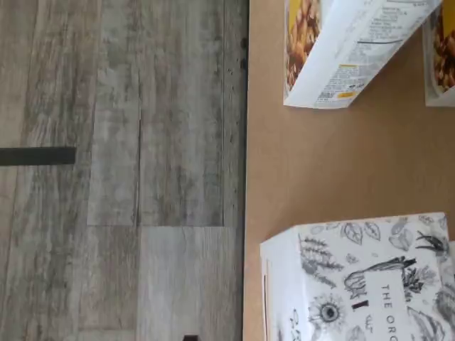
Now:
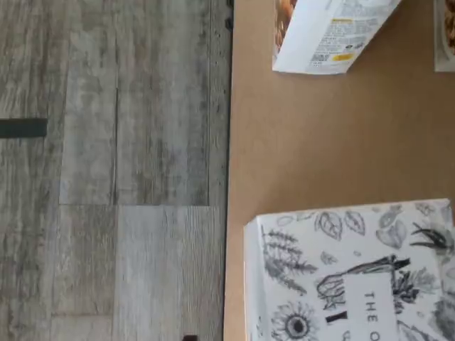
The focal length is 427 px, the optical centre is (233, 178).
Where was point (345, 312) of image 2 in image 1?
[366, 301]
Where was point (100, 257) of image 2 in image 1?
[124, 274]
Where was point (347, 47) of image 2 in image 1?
[350, 86]
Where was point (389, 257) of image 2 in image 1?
[399, 257]
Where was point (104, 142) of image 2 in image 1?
[129, 168]
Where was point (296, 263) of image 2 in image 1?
[327, 263]
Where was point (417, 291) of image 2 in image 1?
[422, 284]
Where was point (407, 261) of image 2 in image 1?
[414, 260]
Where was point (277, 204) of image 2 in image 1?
[290, 224]
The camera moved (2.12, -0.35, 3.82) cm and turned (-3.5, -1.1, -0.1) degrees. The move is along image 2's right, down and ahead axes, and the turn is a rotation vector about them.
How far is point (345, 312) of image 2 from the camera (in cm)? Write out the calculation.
In image 1: (366, 301)
Lens distortion: small
Corrected for the turn = (366, 301) rotated by (3.5, 1.1, 0.1) degrees = (373, 274)
Disparity in y = 274 - 312 = -38 px
Pixels from centre = 274 - 178 = 96 px
Depth = (focal length * move down - pixels from centre * move ahead) / disparity = (427 * (-0.35) - 96 * 3.82) / (-38) = (-149.45 - 366.72) / (-38) = -516.17 / (-38) = 13.6 cm
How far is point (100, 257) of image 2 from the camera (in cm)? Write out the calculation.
In image 1: (124, 274)
Lens distortion: small
Corrected for the turn = (124, 274) rotated by (3.5, 1.1, 0.1) degrees = (134, 246)
Disparity in x = 134 - 100 = 34 px
Pixels from centre = 134 - 233 = -99 px
Depth = (focal length * move right - pixels from centre * move ahead) / disparity = (427 * 2.12 - (-99) * 3.82) / 34 = (905.24 - (-378.18)) / 34 = 1283.42 / 34 = 37.7 cm
